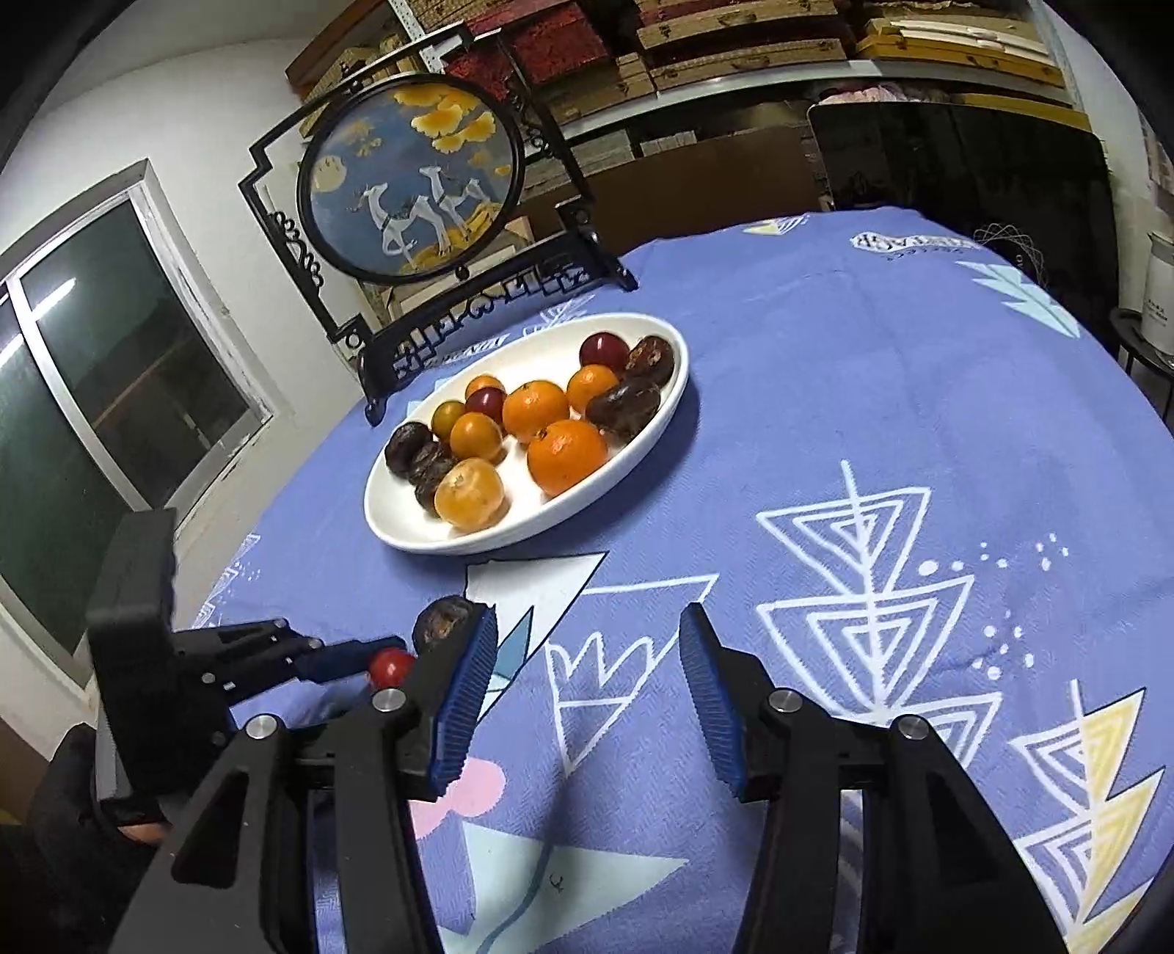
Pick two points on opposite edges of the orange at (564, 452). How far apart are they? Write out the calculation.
True size ≈ 4.4 cm
Edge pixels: (531, 475), (598, 430)
Apparent size = sqrt((598 - 531)^2 + (475 - 430)^2) = 81 px
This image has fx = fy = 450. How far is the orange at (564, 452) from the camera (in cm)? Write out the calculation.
Distance = focal length * true size / apparent size = 450 * 4.4 / 81 = 24.4 cm
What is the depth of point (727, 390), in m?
0.287
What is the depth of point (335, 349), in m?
1.370
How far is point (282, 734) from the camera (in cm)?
6.2
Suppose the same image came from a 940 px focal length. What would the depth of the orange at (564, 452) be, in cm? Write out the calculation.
Distance = focal length * true size / apparent size = 940 * 4.4 / 81 = 51.1 cm
